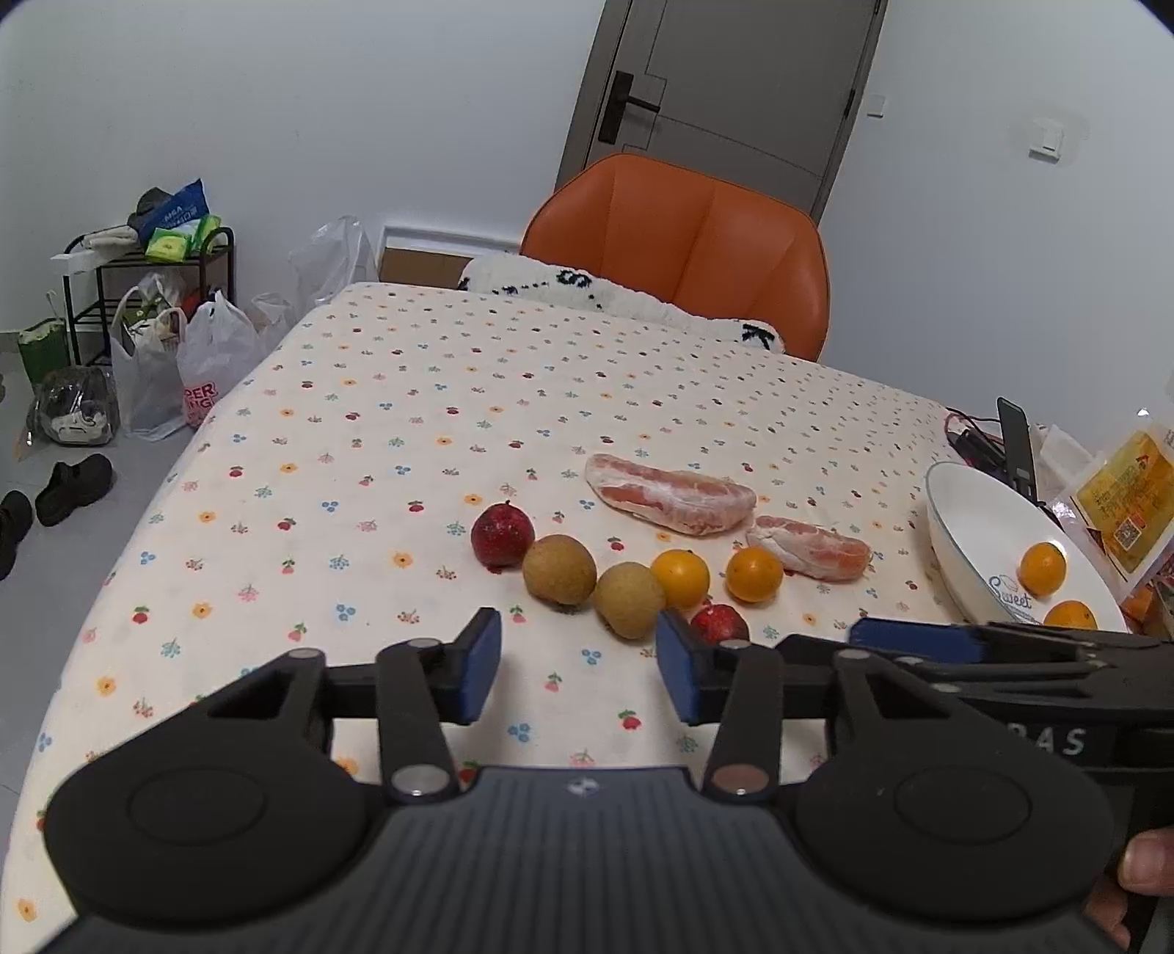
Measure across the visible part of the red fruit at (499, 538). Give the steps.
Real span: about 2.6 cm
Opposite edges: (483, 564), (519, 508)
Apparent span = sqrt((519 - 483)^2 + (564 - 508)^2) = 67 px
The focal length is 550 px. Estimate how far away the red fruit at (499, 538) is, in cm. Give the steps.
Distance from the camera = focal length * real span / apparent span = 550 * 2.6 / 67 = 21.3 cm
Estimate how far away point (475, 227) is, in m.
1.500
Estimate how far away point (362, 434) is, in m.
0.259
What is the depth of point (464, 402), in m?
0.305
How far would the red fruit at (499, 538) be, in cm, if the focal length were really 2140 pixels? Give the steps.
Distance from the camera = focal length * real span / apparent span = 2140 * 2.6 / 67 = 83.0 cm
